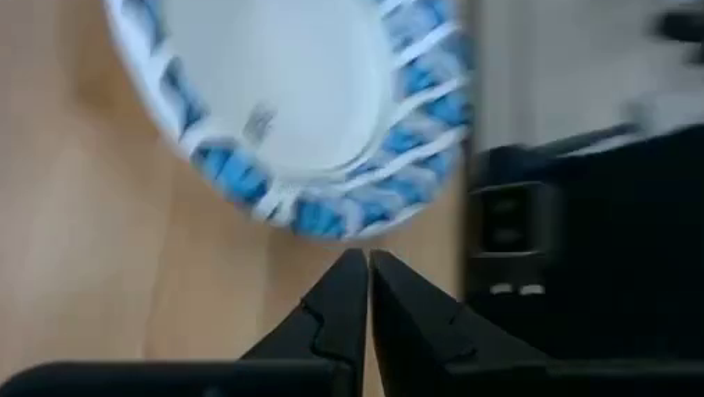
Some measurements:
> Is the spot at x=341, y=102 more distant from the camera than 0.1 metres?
Yes
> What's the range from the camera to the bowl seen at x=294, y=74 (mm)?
Around 218 millimetres.
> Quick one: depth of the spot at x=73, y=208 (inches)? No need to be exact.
6 inches.
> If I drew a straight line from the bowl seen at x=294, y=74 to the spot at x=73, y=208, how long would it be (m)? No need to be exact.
The distance is about 0.12 metres.
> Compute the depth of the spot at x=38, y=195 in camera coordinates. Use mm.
The spot at x=38, y=195 sits about 142 millimetres away.
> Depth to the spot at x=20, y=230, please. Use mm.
The spot at x=20, y=230 sits about 137 millimetres away.
